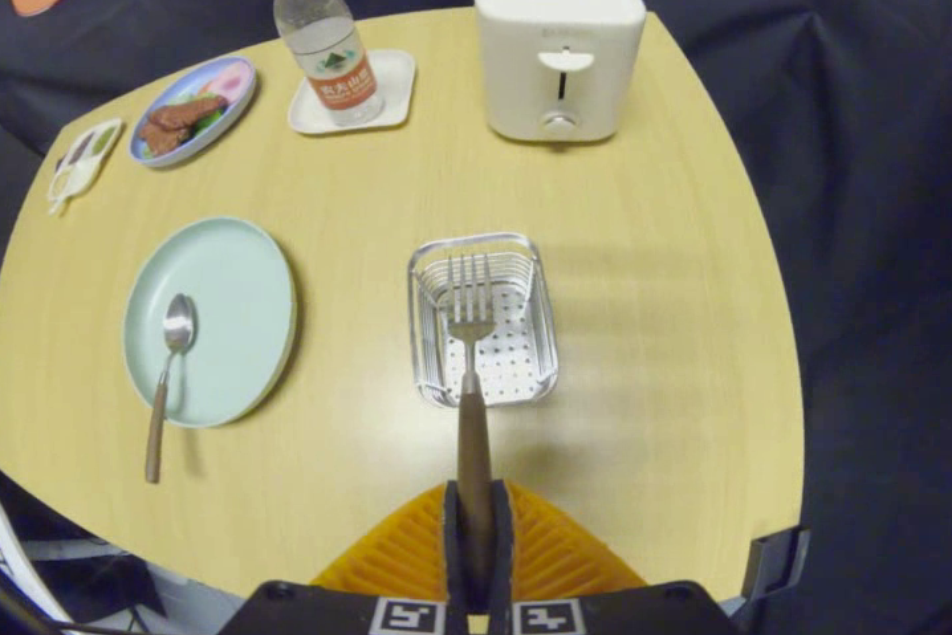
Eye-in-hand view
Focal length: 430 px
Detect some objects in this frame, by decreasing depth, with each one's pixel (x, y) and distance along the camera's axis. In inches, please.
blue plate: [235, 77]; 16.4 in
white square tray: [394, 69]; 16.1 in
brown meat: [180, 115]; 14.9 in
brown meat: [159, 139]; 14.7 in
light green plate: [236, 277]; 13.3 in
spoon with wooden handle: [179, 320]; 12.7 in
silver metal basket: [517, 362]; 12.0 in

